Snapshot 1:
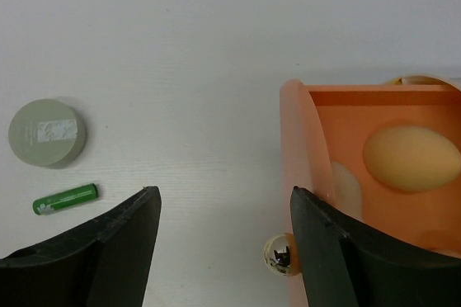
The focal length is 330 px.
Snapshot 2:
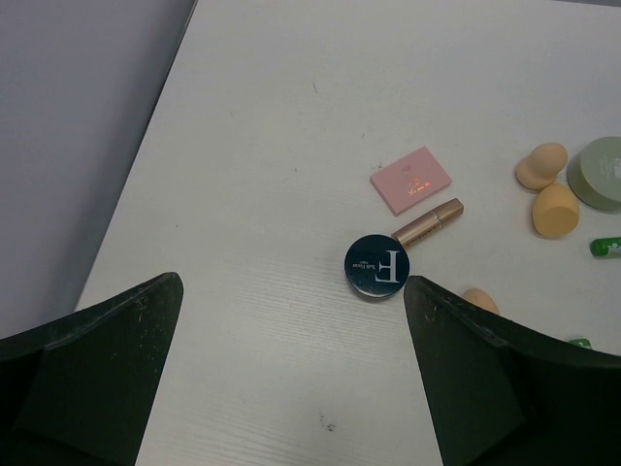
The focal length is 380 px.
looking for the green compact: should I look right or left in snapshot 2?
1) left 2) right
2
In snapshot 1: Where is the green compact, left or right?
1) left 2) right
1
